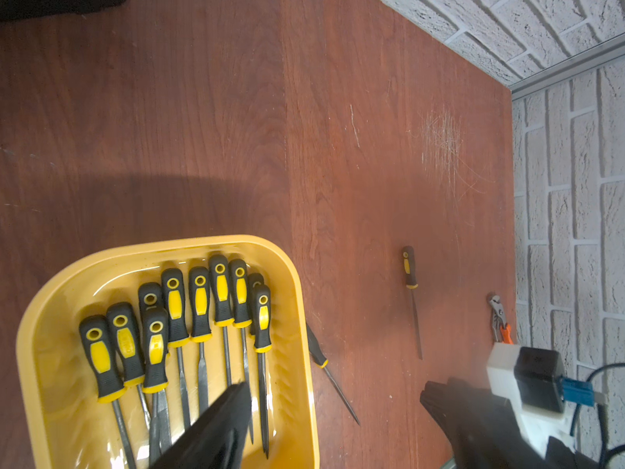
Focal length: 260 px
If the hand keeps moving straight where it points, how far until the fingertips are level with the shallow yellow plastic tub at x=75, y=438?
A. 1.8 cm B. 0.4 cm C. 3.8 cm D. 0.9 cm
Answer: C.
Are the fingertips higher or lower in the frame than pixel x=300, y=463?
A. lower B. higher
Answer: B.
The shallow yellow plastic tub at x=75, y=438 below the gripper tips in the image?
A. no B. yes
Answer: B.
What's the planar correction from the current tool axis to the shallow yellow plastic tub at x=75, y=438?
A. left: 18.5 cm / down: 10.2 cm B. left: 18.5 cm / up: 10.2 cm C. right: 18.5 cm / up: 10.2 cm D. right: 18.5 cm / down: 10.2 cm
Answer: A.
